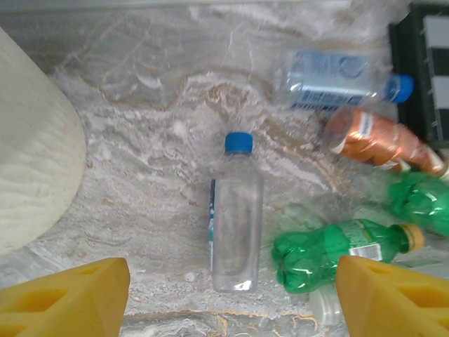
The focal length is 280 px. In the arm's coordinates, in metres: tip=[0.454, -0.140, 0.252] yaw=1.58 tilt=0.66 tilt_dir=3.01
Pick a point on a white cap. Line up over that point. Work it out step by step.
White cap: pixel (323, 300)
Where the gripper would land: (211, 241)
Offset right in the picture ≈ 0.114 m
Offset up in the picture ≈ -0.058 m
Picture right, in the arm's axes = (cos(yaw), sin(yaw)) = (cos(1.58), sin(1.58)) = (-0.009, 1.000)
Picture up, in the arm's axes = (-sin(yaw), cos(yaw)) = (-1.000, -0.009)
Move = offset right × picture right + offset up × picture up = 0.114 × (-0.009, 1.000) + (-0.058) × (-1.000, -0.009) = (0.057, 0.115) m
New position = tip + move = (0.454, -0.140) + (0.057, 0.115) = (0.511, -0.025) m
Distance to move = √(0.057² + 0.115²) = 0.128 m
Already lined up (within 0.02 m)? 0.128 ≥ 0.02, so no
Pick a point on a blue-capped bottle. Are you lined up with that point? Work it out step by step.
Blue-capped bottle: pixel (237, 184)
Where the gripper would land: (211, 241)
Offset right in the picture ≈ 0.025 m
Offset up in the picture ≈ 0.056 m
Picture right, in the arm's axes = (cos(yaw), sin(yaw)) = (cos(1.58), sin(1.58)) = (-0.009, 1.000)
Picture up, in the arm's axes = (-sin(yaw), cos(yaw)) = (-1.000, -0.009)
Move = offset right × picture right + offset up × picture up = 0.025 × (-0.009, 1.000) + 0.056 × (-1.000, -0.009) = (-0.056, 0.024) m
New position = tip + move = (0.454, -0.140) + (-0.056, 0.024) = (0.398, -0.116) m
Distance to move = √((-0.056)² + 0.024²) = 0.061 m
Lined up (within 0.02 m)? 0.061 ≥ 0.02, so no
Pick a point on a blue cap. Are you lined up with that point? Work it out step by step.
Blue cap: pixel (239, 142)
Where the gripper would land: (211, 241)
Offset right in the picture ≈ 0.029 m
Offset up in the picture ≈ 0.103 m
Picture right, in the arm's axes = (cos(yaw), sin(yaw)) = (cos(1.58), sin(1.58)) = (-0.009, 1.000)
Picture up, in the arm's axes = (-sin(yaw), cos(yaw)) = (-1.000, -0.009)
Move = offset right × picture right + offset up × picture up = 0.029 × (-0.009, 1.000) + 0.103 × (-1.000, -0.009) = (-0.103, 0.028) m
New position = tip + move = (0.454, -0.140) + (-0.103, 0.028) = (0.351, -0.112) m
Distance to move = √((-0.103)² + 0.028²) = 0.107 m
Lined up (within 0.02 m)? 0.107 ≥ 0.02, so no
